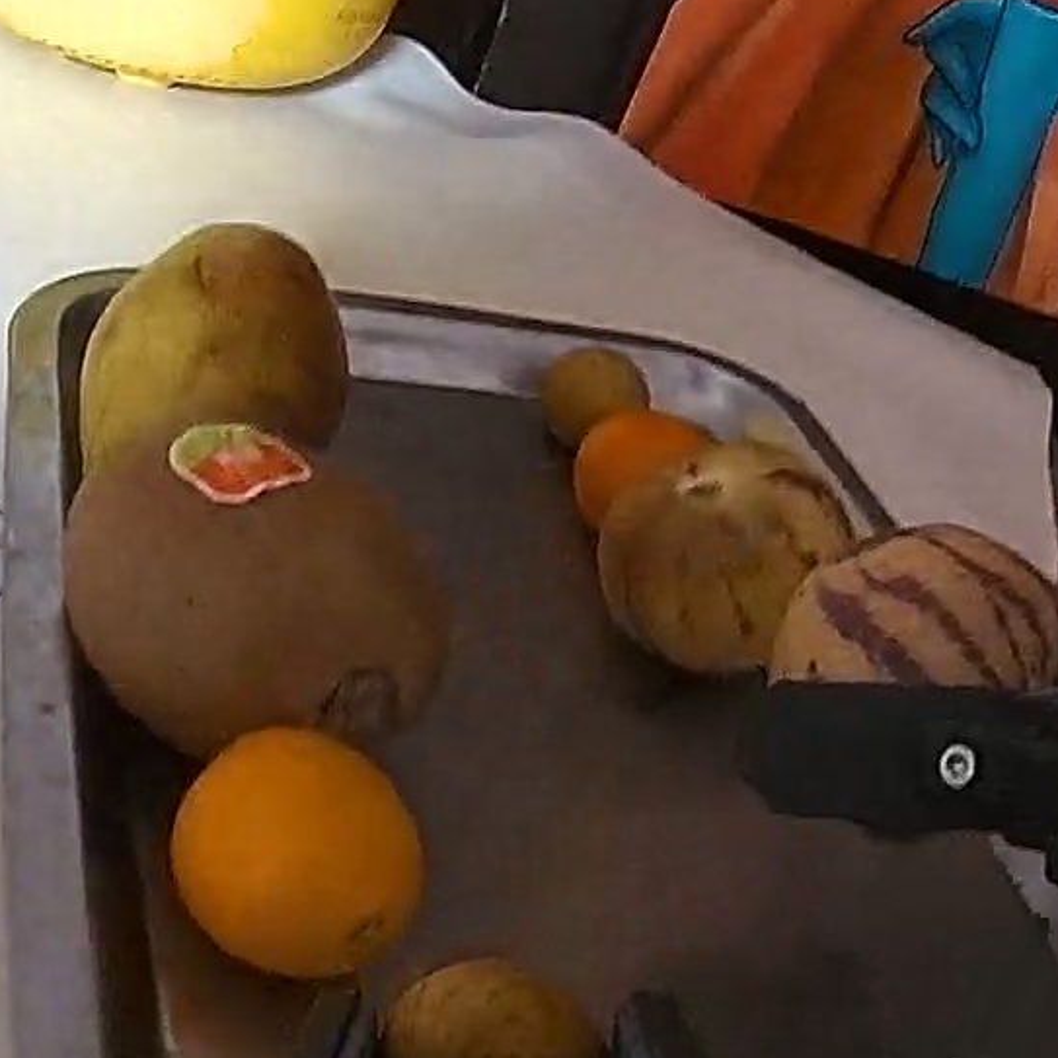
Query: Would lifting the orange seen at (297, 850) straight up in the picture leave it on the right side of the image? Answer in JSON.
Result: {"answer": "no"}
Query: Which horizontal direction in the image must a gripper holding the orange seen at (297, 850) go to deliver it to the striped melon seen at (725, 558), left or right? Answer in JSON.
Result: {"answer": "right"}
Query: In Hebrew reading order, which of the small brown fruit seen at (599, 392) or the purple-striped melon seen at (930, 606) would be read first? Answer in JSON.
Result: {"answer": "the purple-striped melon"}
Query: Would panning the wrist camera slightly left bring the striped melon seen at (725, 558) nearer the image centre? Answer in JSON.
Result: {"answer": "no"}
Query: If this shot were printed on clear film and looked at from the front, would the small brown fruit seen at (599, 392) appear on the right or left of the purple-striped melon seen at (930, 606)? Answer in JSON.
Result: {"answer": "left"}
